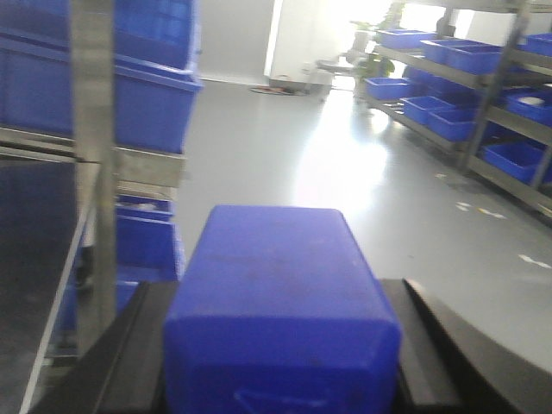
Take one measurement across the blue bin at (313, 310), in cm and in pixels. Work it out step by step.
Physical span ≈ 3.8 cm
Edge pixels: (169, 310), (392, 310)
Span in the image = 392 - 169 = 223 px
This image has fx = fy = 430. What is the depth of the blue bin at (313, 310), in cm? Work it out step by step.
Depth = focal length · physical span / span in the image = 430 · 3.8 / 223 = 7.3 cm
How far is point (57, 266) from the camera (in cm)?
47.0
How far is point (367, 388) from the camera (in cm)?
6.9
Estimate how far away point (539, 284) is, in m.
2.09
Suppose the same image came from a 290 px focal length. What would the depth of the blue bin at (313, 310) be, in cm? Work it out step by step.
Depth = focal length · physical span / span in the image = 290 · 3.8 / 223 = 4.9 cm
